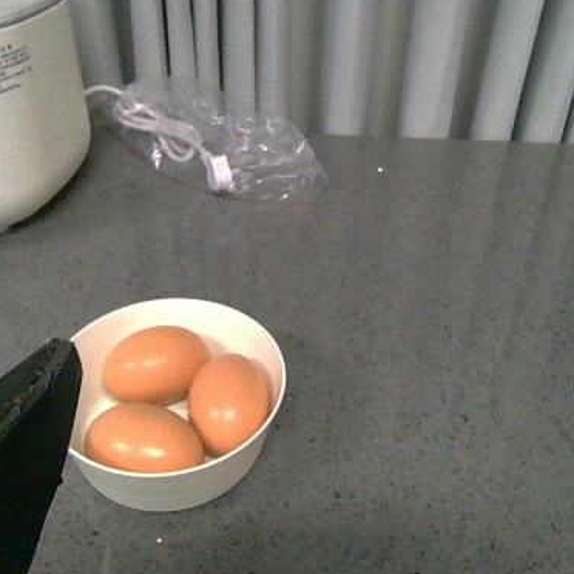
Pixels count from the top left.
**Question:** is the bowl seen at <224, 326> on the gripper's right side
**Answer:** No.

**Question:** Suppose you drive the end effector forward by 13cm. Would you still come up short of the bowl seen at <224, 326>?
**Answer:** Yes.

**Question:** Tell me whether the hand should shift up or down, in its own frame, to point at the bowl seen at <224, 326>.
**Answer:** Down.

